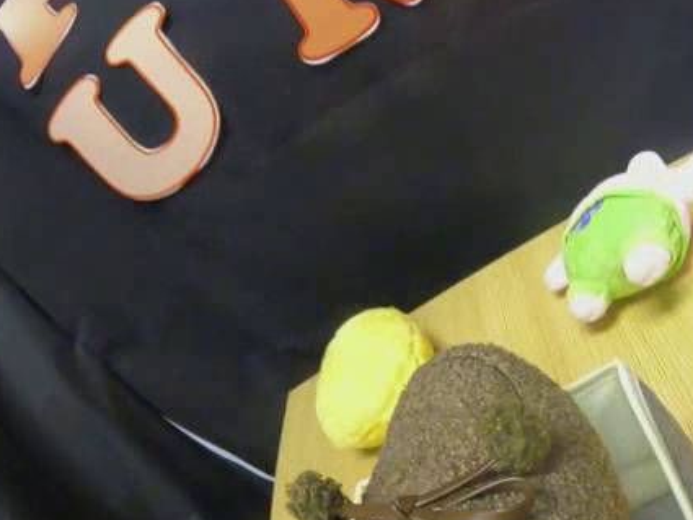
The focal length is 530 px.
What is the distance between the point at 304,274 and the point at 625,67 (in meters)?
0.577

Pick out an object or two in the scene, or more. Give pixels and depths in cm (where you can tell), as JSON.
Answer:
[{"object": "storage box", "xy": [685, 496]}, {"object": "brown fuzzy shoe", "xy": [473, 496], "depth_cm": 12.8}, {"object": "yellow fuzzy ball", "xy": [370, 375], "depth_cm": 54.8}]

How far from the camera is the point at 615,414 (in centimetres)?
21.8

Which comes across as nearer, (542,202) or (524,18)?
(524,18)

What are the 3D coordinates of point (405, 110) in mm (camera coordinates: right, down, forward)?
(61, -224, 688)

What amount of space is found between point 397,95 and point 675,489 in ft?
2.061

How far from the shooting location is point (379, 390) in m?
0.534

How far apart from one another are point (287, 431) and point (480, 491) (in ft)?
2.338

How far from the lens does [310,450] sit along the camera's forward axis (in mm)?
700

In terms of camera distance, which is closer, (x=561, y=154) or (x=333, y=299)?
(x=561, y=154)

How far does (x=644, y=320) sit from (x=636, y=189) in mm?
144

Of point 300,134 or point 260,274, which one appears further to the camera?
point 260,274

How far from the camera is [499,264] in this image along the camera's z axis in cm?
70.2

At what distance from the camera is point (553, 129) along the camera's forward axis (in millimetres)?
658

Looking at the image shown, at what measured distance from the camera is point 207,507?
96.3cm

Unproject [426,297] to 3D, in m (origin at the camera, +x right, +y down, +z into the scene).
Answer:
(0.127, 0.068, 0.843)

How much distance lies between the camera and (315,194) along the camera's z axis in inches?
30.67

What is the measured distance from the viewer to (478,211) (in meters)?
0.744
